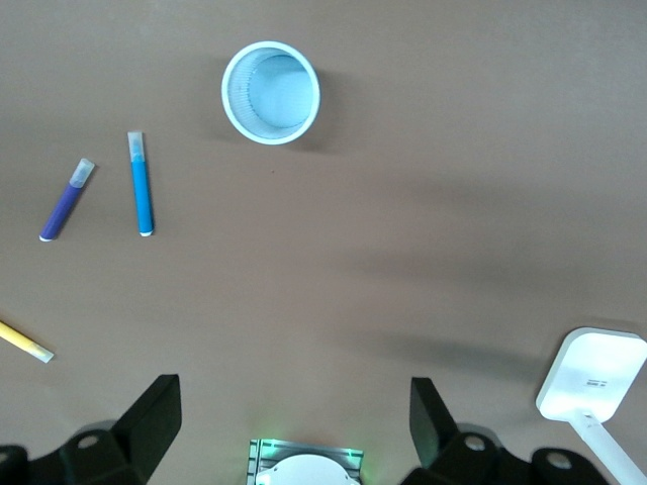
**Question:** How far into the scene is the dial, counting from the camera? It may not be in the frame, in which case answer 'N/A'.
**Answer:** N/A

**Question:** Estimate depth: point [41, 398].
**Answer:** 637 millimetres

